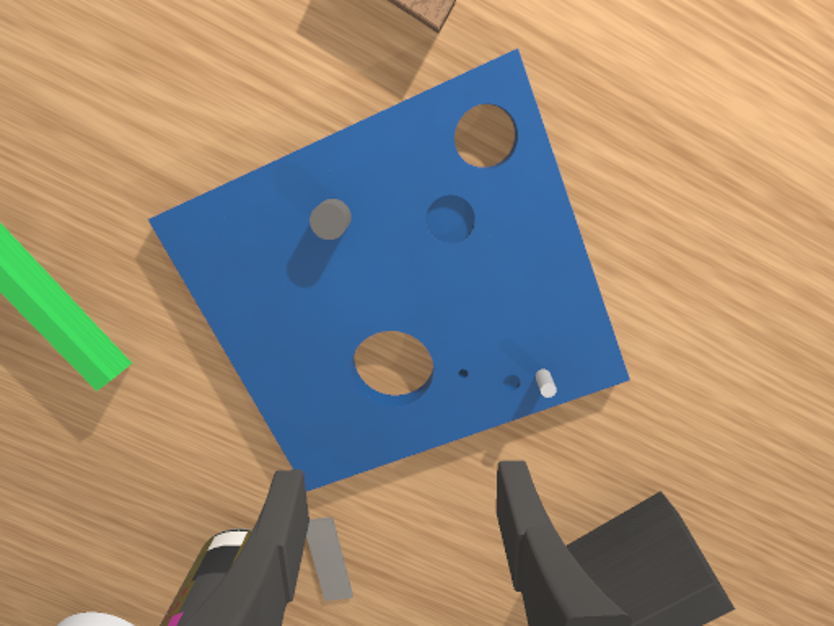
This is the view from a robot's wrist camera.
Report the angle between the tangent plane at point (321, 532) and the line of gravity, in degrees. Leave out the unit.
90
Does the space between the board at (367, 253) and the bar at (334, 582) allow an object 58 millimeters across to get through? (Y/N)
N
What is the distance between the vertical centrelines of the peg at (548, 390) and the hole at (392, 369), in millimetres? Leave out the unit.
84
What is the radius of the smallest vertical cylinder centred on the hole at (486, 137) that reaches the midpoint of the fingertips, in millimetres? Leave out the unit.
84
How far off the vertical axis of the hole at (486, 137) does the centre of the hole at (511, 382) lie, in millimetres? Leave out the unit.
133
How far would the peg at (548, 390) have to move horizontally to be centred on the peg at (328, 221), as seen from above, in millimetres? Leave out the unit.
143
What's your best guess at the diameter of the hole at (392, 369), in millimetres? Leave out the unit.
47
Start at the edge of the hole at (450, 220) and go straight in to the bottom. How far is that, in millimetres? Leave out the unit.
4
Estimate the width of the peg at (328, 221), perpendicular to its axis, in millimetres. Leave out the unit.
18
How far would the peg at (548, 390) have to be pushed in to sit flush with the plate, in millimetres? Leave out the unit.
17
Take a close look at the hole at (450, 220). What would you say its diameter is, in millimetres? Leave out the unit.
25
